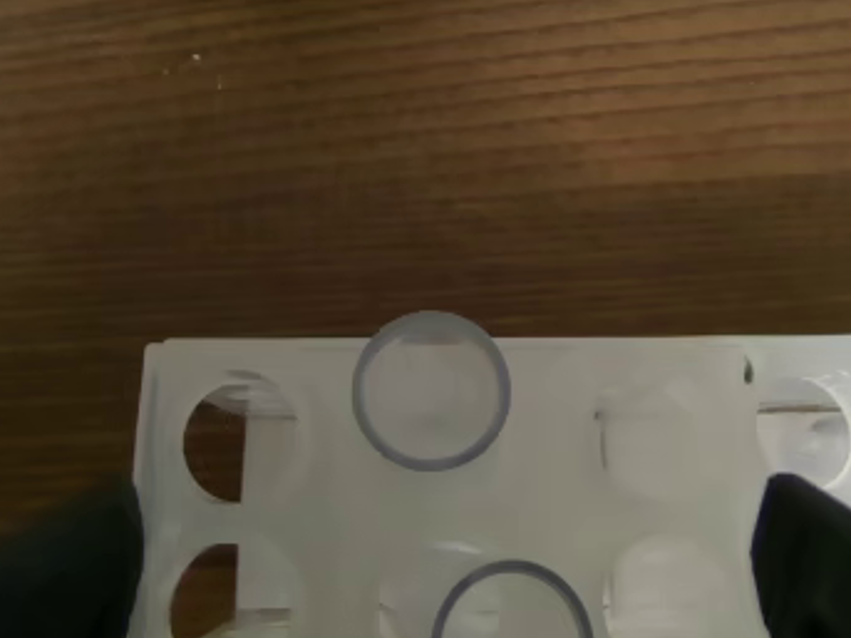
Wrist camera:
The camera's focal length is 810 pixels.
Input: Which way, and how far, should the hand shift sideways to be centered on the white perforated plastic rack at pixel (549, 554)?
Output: right: 0.6 inches
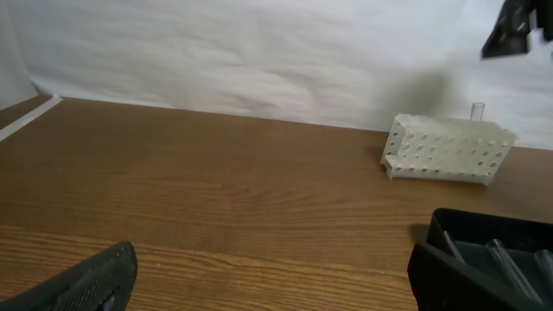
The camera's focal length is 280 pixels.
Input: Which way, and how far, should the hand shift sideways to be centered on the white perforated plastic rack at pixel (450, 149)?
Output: right: 10.9 inches
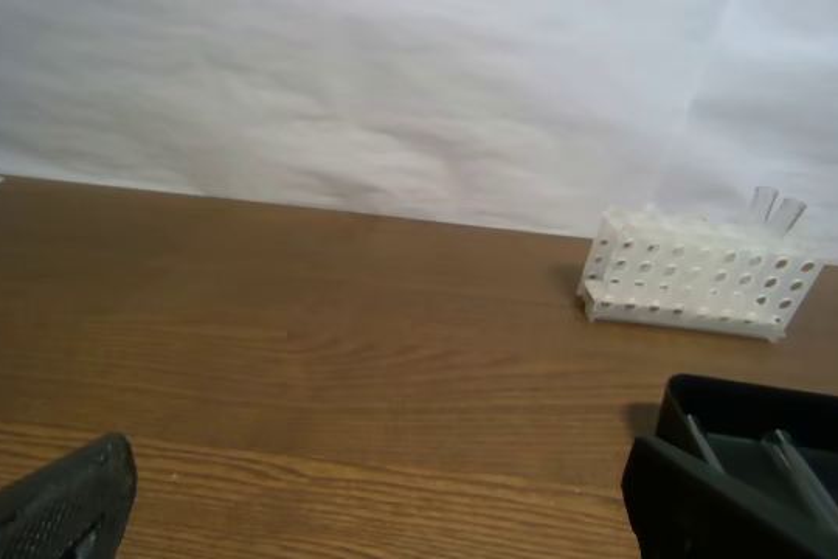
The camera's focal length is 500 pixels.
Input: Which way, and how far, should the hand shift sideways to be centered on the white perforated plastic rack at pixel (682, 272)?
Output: right: 10.3 inches
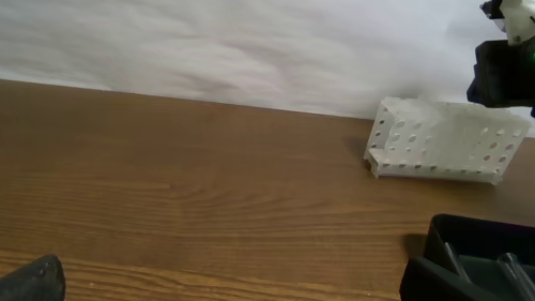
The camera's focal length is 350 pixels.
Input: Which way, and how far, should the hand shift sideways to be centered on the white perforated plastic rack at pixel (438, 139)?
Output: right: 10.1 inches
